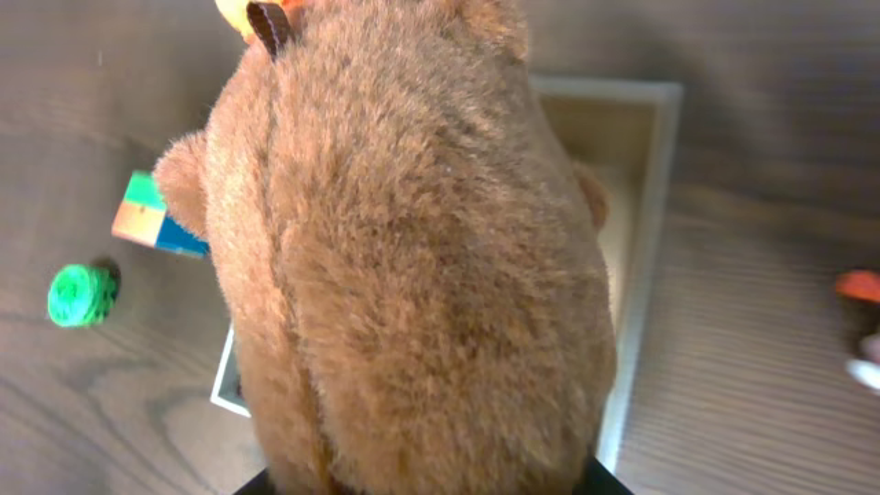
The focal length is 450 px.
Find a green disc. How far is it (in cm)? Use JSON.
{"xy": [84, 283], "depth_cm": 37.5}
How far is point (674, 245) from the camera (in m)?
0.26
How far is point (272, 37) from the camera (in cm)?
7.3
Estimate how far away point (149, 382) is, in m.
0.36
